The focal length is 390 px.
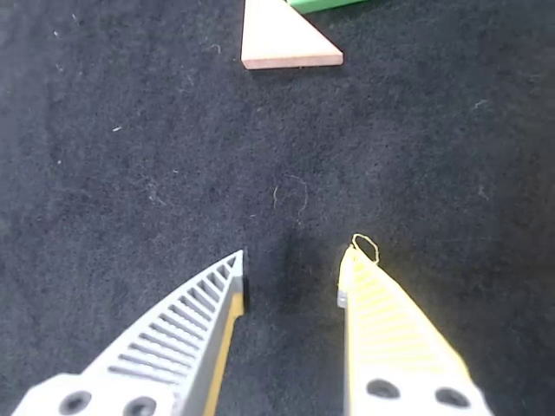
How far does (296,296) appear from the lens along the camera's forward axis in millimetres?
143

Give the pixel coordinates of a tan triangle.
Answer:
(286, 39)

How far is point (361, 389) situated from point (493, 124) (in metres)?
0.102

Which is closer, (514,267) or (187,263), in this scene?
(514,267)

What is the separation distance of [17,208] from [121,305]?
0.220 ft

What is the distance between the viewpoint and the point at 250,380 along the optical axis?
145 mm

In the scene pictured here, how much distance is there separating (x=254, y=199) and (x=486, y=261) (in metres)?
0.083

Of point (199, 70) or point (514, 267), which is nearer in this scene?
point (514, 267)

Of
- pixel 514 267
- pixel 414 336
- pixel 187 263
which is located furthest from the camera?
pixel 187 263

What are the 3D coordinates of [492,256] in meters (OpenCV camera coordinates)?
(0.070, 0.015, 0.128)

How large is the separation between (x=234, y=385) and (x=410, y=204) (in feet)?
0.302

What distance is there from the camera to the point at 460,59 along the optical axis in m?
0.135

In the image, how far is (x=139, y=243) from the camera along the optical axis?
0.523 ft

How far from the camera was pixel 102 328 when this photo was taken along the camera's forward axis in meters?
0.161

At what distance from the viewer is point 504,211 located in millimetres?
128

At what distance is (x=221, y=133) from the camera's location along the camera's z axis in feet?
0.505

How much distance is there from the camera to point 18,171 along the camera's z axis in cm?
17.6

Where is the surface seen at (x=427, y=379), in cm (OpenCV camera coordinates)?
(2.9, 3.2, 7.5)
